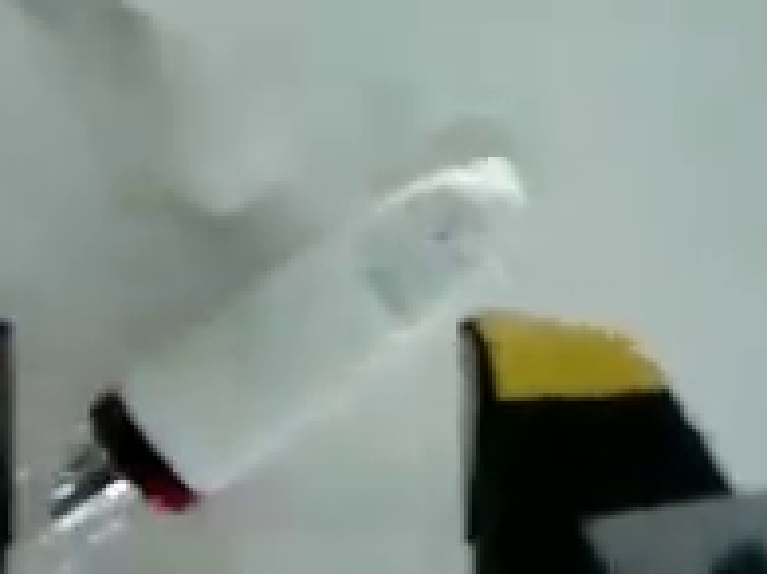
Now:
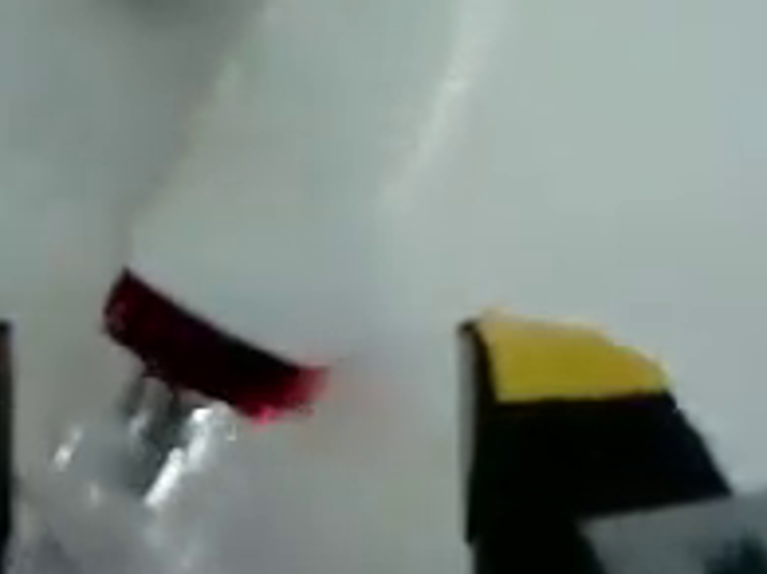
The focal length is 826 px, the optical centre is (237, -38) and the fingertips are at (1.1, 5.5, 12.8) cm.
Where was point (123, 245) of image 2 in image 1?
[119, 368]
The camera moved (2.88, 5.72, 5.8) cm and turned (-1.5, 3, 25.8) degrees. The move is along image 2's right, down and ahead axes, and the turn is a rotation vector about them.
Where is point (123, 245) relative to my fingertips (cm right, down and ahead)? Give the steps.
Match in image 1: (119, 368)
Lens distortion: too large to triangulate
Depth by eye ~ 16.1 cm
Right of the camera ~ -2.3 cm
Down from the camera ~ 5.8 cm
Offset = (right, down, depth) - fingertips = (-2.3, 5.8, 16.1) - (1.1, 5.5, 12.8) = (-3.4, 0.3, 3.3) cm
Would the fingertips close on that exact spot? no
